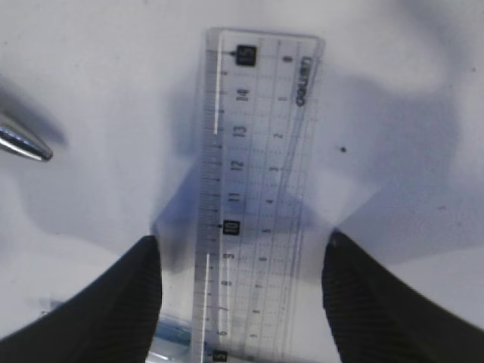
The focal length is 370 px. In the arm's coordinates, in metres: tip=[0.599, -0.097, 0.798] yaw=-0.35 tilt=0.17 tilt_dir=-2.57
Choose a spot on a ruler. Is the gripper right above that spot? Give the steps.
Ruler: at (261, 75)
Going straight down, the gripper lands at: (239, 244)
Offset right in the picture ~ 0.004 m
Offset up in the picture ~ 0.055 m
Picture right, in the arm's axes = (cos(yaw), sin(yaw)) = (cos(-0.35), sin(-0.35)) = (0.939, -0.343)
Picture up, in the arm's axes = (-sin(yaw), cos(yaw)) = (0.343, 0.939)
Move = offset right * picture right + offset up * picture up = 0.004 * (0.939, -0.343) + 0.055 * (0.343, 0.939) = (0.023, 0.050) m
New position = tip + move = (0.599, -0.097) + (0.023, 0.050) = (0.622, -0.047) m
Length of the move = sqrt(0.023**2 + 0.050**2) = 0.055 m
Lined up (within 0.02 m)? 0.055 >= 0.02, so no
